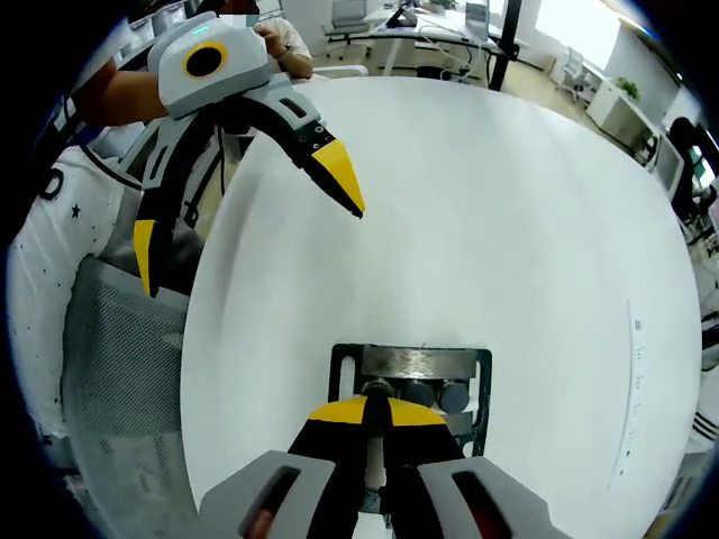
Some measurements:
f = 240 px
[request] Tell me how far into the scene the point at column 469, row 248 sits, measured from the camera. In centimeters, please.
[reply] 22.4 cm
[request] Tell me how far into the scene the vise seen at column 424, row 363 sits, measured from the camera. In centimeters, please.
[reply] 15.2 cm
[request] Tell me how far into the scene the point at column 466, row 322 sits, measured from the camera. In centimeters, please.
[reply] 20.2 cm
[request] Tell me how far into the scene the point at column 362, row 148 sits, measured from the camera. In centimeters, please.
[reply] 27.8 cm
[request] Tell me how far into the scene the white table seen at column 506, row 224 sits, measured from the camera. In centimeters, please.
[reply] 23.1 cm
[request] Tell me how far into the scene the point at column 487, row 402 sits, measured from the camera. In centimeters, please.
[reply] 17.6 cm
